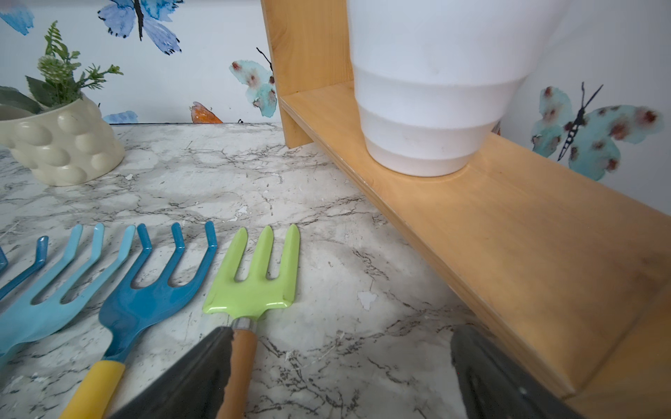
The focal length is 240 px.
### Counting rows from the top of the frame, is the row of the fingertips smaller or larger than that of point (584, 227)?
larger

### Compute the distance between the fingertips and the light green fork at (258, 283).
11.8 cm

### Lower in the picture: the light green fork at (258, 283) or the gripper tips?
the gripper tips

